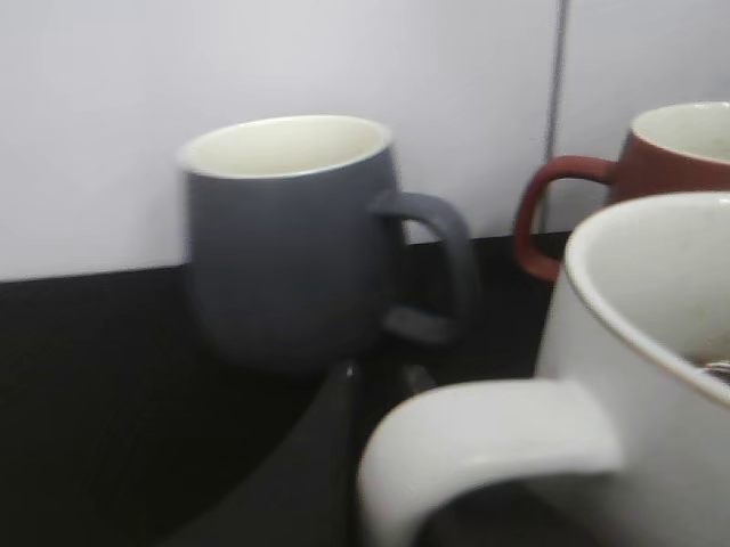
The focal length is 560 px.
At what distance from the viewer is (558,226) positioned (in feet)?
0.996

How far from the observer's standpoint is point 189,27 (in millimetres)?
254

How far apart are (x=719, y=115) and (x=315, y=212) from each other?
0.164 m

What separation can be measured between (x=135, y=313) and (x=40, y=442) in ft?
0.252

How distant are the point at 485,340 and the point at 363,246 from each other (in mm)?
66

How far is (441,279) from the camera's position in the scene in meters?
0.264

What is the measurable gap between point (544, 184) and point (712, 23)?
0.128 meters

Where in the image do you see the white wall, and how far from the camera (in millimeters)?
(113, 91), 263 millimeters

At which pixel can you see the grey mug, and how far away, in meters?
(290,239), 0.184 meters

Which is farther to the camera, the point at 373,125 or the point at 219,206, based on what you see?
the point at 373,125

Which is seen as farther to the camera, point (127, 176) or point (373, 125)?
point (127, 176)

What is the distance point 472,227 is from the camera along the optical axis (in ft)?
0.993

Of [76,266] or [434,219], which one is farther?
[76,266]

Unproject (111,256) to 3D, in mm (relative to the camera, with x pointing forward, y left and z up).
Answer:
(295, 133, -1)

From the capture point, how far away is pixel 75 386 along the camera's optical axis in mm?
212

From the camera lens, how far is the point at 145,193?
0.929 ft

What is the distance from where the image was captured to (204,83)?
26.4cm

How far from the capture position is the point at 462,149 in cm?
28.4

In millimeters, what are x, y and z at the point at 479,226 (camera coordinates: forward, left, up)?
(303, -62, 15)
